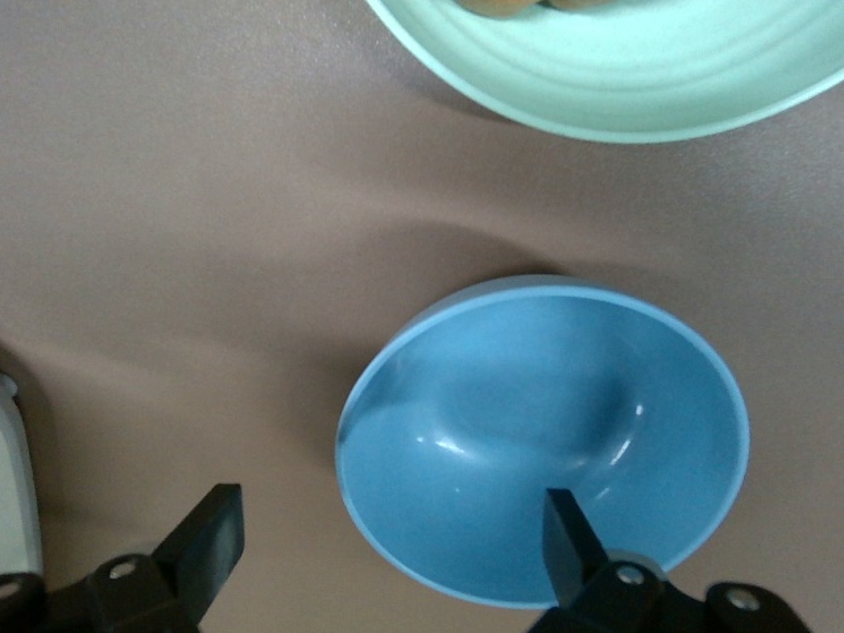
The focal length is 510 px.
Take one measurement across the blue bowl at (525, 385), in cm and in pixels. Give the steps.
Physical size ≈ 13.1 cm
Opposite edges: (343, 498), (732, 377)
Apparent size = √((732 - 343)² + (498 - 377)²) = 407 px
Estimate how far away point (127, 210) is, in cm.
19.8
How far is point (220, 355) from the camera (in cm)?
22.3
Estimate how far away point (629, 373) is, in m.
0.203
